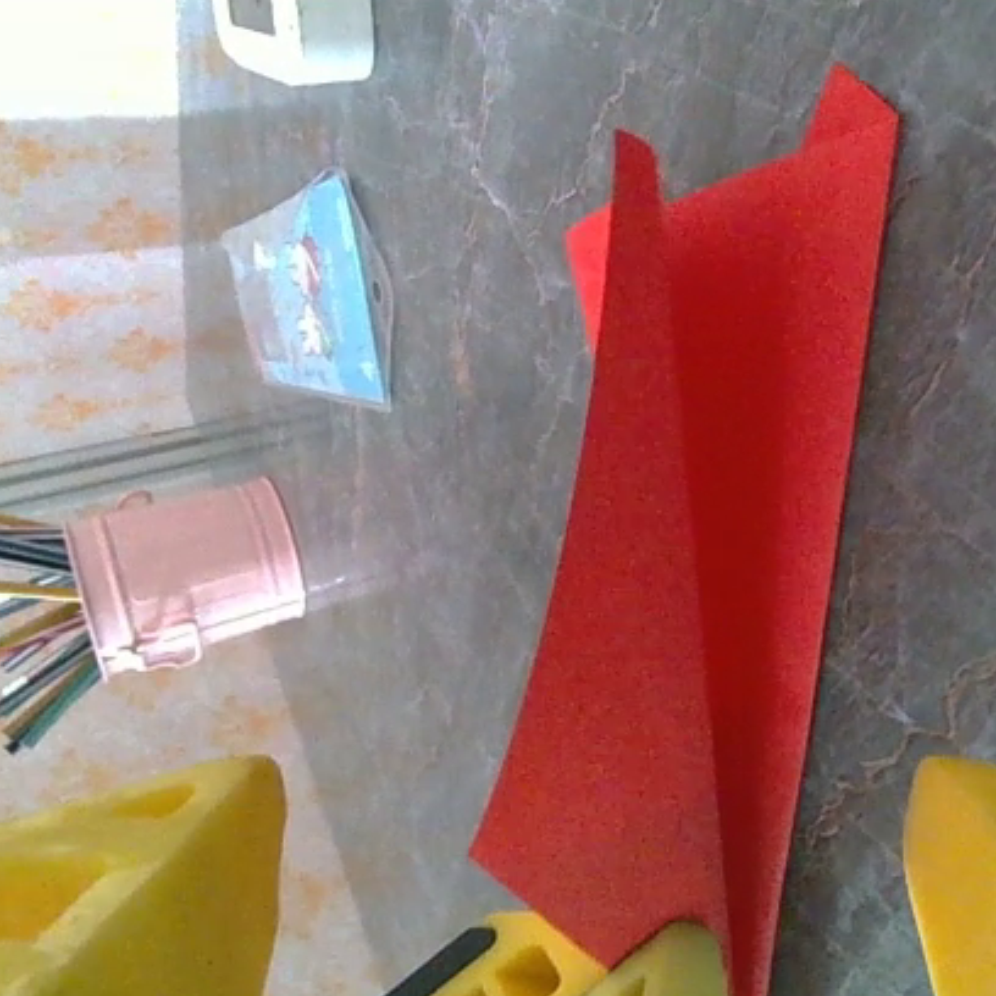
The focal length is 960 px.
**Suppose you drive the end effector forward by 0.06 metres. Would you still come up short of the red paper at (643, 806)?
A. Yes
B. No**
B.

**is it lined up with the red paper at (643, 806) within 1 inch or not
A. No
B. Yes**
A.

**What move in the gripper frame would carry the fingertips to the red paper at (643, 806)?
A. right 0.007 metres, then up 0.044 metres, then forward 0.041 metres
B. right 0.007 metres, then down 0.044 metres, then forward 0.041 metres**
B.

